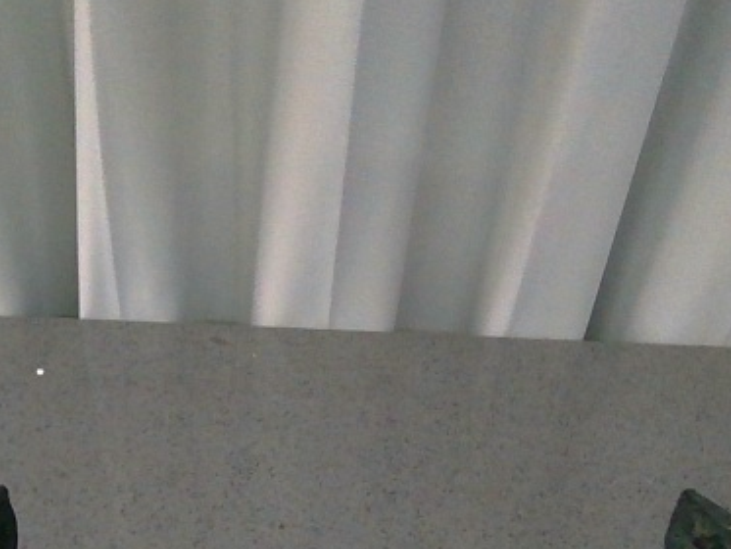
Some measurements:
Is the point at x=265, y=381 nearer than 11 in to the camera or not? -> Nope
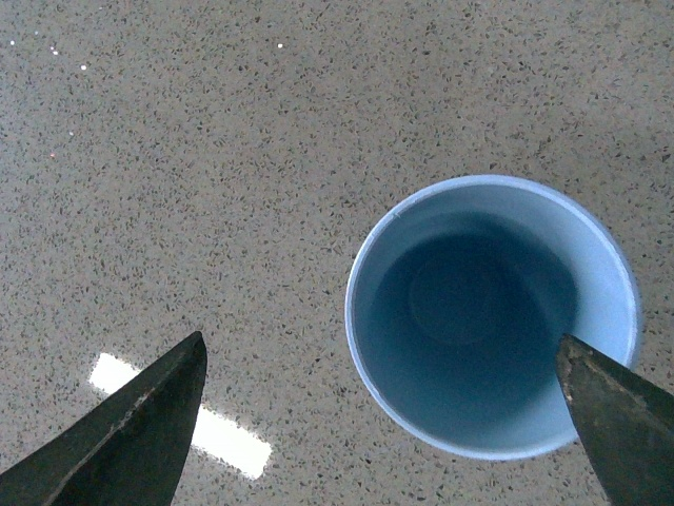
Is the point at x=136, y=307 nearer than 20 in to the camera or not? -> Yep
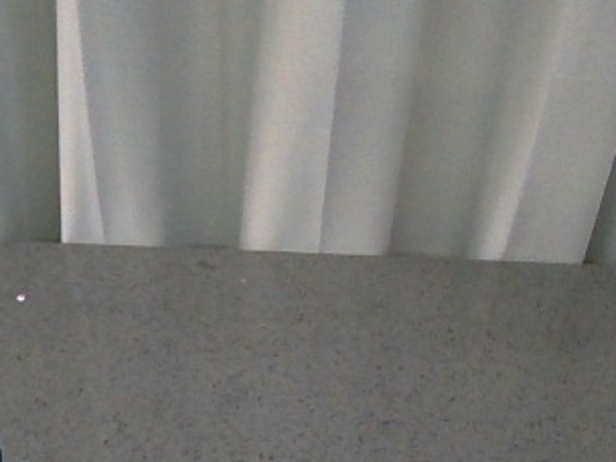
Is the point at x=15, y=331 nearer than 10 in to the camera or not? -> Nope
